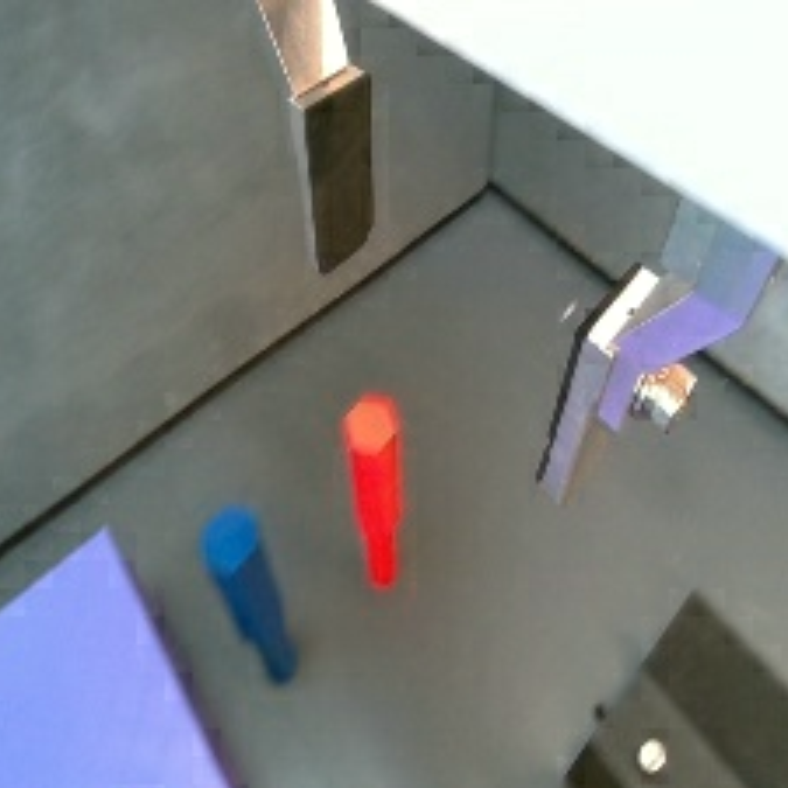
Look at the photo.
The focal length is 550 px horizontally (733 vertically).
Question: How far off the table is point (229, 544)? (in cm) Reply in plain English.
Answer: Measured up from the table, point (229, 544) is at 10.0 cm.

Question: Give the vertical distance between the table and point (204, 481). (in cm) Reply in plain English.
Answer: Measured up from the table, point (204, 481) is at 0.0 cm.

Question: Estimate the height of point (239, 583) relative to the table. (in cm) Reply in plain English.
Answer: Measured up from the table, point (239, 583) is at 9.2 cm.

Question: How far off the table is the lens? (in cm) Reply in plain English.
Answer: The camera is 27.7 cm above the table.

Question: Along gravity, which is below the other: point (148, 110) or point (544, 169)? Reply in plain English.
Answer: The one that's lower is point (544, 169).

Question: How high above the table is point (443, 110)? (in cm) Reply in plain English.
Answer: Point (443, 110) is 5.2 cm above the table.

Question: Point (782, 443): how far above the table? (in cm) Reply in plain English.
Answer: Measured up from the table, point (782, 443) is at 0.0 cm.

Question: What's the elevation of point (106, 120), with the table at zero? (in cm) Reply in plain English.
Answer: Measured up from the table, point (106, 120) is at 11.0 cm.

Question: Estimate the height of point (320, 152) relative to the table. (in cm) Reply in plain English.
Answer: Relative to the table, the height of point (320, 152) is 21.5 cm.

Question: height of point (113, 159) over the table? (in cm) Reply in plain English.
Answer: Point (113, 159) is 9.8 cm above the table.

